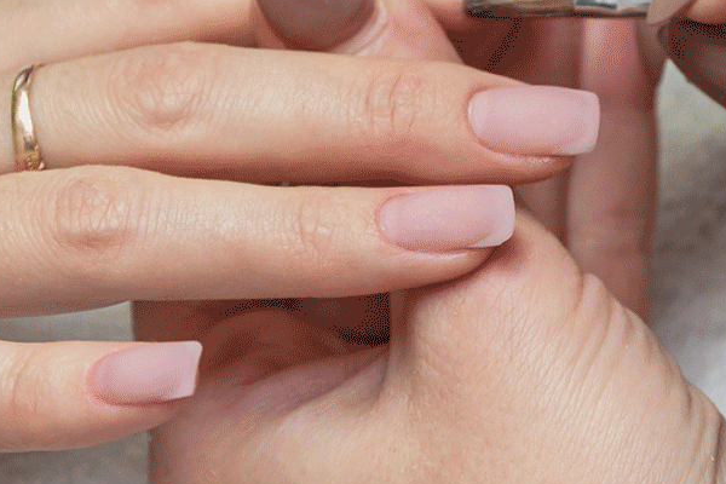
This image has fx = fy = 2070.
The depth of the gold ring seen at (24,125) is 330 millimeters.
